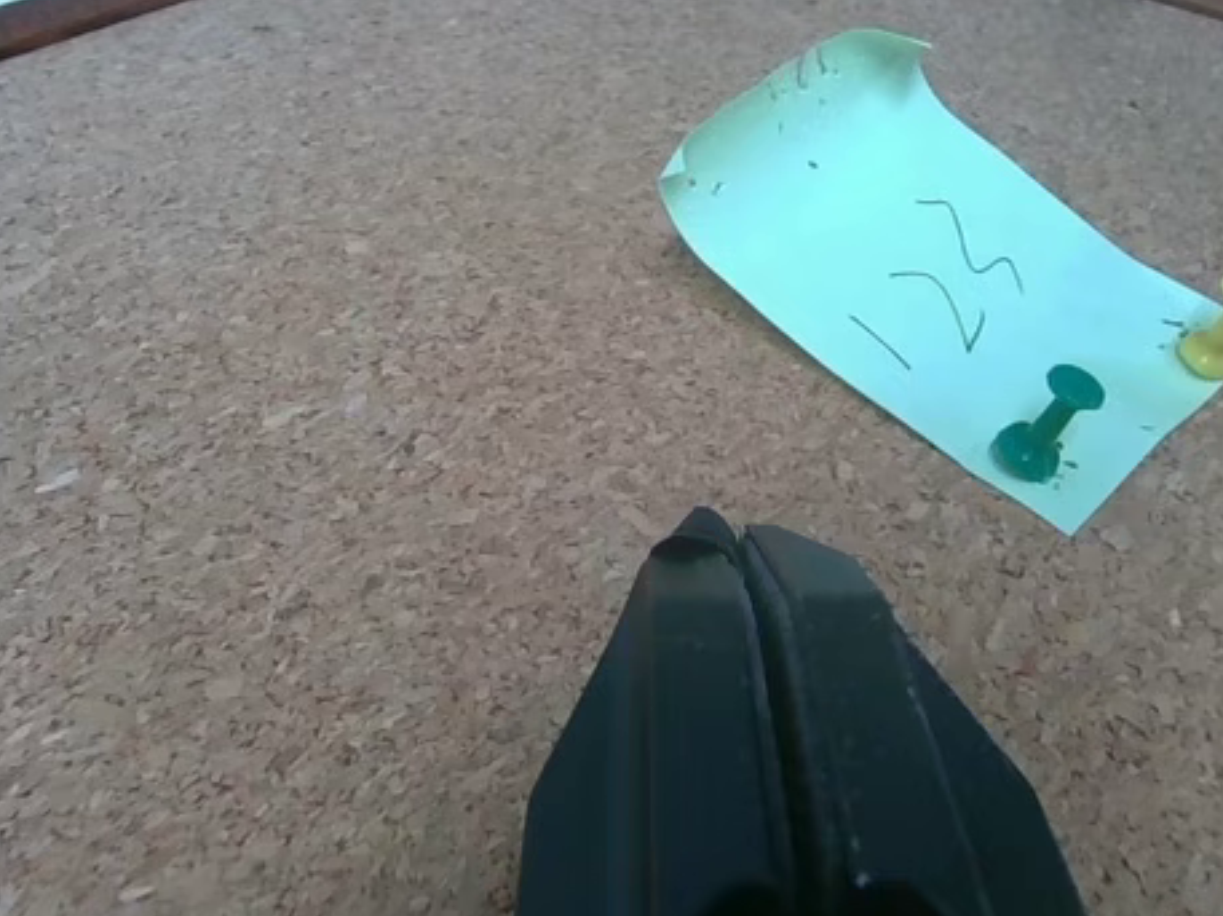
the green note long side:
7.1 cm
